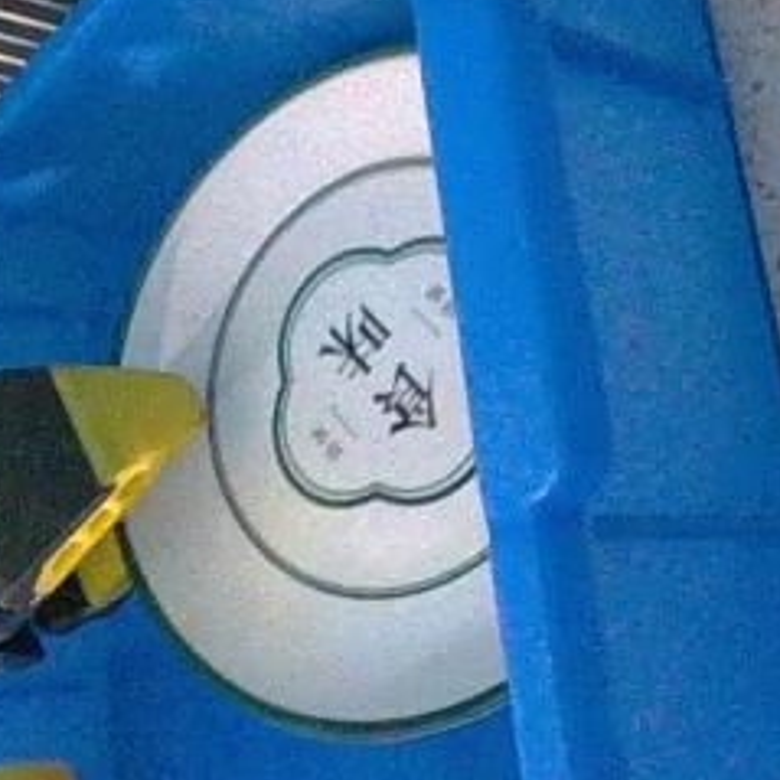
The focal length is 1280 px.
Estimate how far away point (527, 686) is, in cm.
19.4
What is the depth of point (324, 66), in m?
0.36
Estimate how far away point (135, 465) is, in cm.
33.7
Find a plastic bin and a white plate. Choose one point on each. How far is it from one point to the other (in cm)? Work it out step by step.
Plastic bin: at (641, 755), depth ≈ 19.9 cm
White plate: at (308, 549), depth ≈ 33.8 cm
Gap across the image ≈ 6.6 cm
Depth gap = 33.8 - 19.9 = 13.9 cm
Straight-line distance = √(gap across the image² + depth gap²) = √(6.6² + 13.9²) = 15.4 cm
